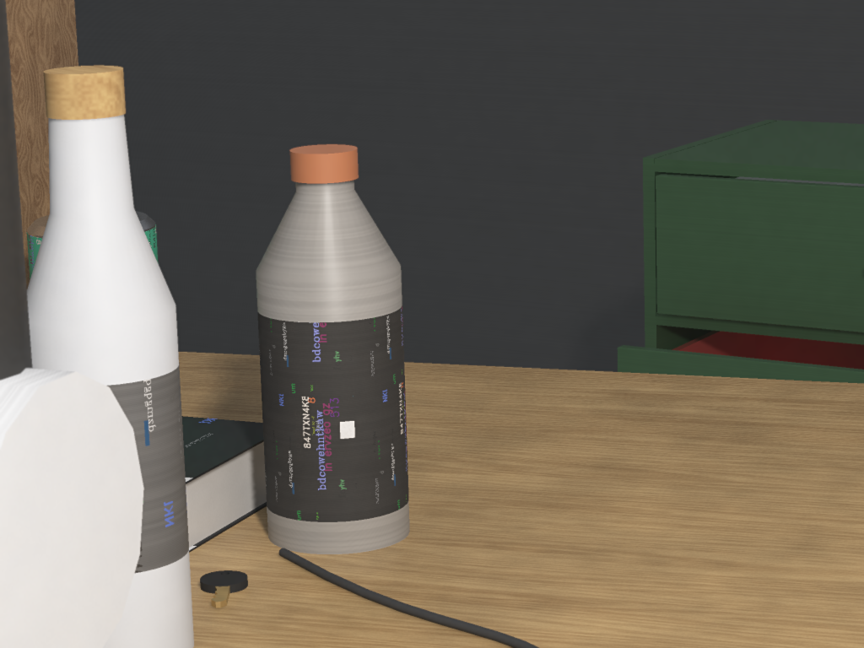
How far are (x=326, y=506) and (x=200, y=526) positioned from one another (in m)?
0.07

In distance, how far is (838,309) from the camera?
2.45m

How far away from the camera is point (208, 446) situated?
1.13m

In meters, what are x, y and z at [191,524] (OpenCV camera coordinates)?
(-0.108, 0.090, 1.084)

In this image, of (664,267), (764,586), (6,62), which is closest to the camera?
(6,62)

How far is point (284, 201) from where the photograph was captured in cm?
511.2

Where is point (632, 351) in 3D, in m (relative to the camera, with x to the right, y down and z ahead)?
(0.207, 0.028, 2.478)

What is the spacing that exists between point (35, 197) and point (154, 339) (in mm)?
443

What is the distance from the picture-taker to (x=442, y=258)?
4.93m

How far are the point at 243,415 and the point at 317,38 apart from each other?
12.213ft

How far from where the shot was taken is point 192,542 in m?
1.09

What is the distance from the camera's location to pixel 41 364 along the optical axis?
910mm

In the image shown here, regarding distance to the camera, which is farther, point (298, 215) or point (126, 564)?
point (298, 215)

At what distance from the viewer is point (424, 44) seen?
15.912 ft

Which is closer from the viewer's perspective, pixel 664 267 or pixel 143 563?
pixel 143 563

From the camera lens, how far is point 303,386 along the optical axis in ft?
3.46

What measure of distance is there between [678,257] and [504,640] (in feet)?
5.29
